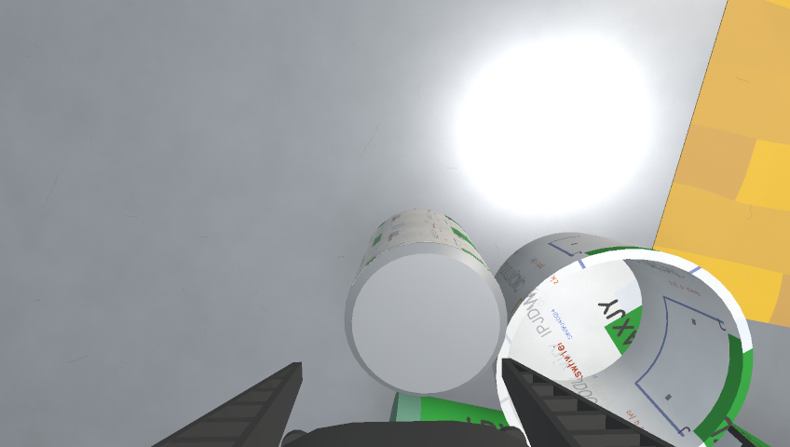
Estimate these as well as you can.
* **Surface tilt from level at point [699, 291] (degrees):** 85
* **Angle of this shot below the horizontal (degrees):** 80
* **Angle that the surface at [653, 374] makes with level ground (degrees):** 84
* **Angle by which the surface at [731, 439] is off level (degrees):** 90
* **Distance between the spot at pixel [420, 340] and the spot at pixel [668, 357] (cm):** 18
